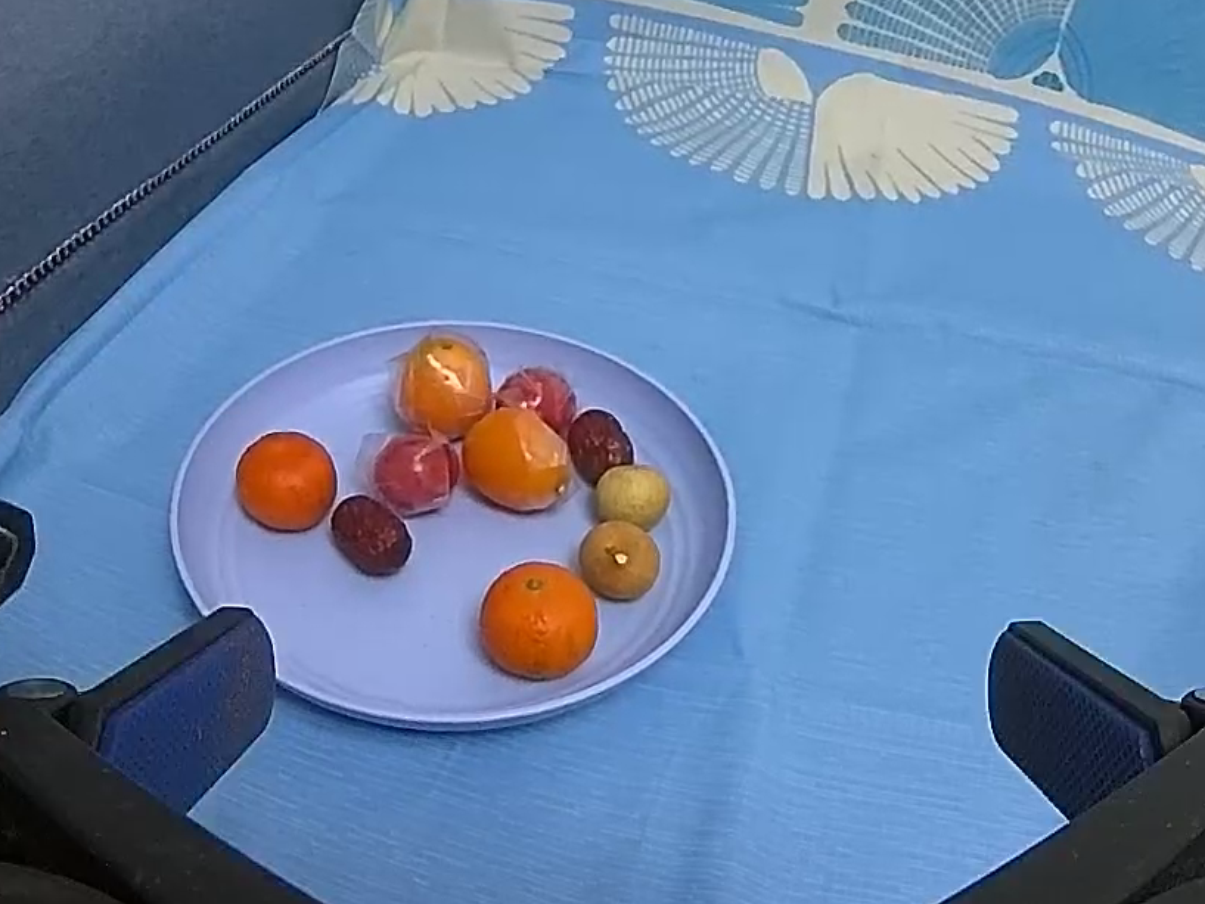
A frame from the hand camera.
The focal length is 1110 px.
In this photo, the way the orange fruit at (539, 624) must go, left or right, to reach the blue cloth at (974, 410) is right.
Carrying the pale blue plate at (375, 651) to the blue cloth at (974, 410) means a horizontal move to the right in the frame.
Vertical direction of the blue cloth at (974, 410) from the pale blue plate at (375, 651) in the frame: up
For the orange fruit at (539, 624) versus the blue cloth at (974, 410) in the camera frame, the vertical direction is down.
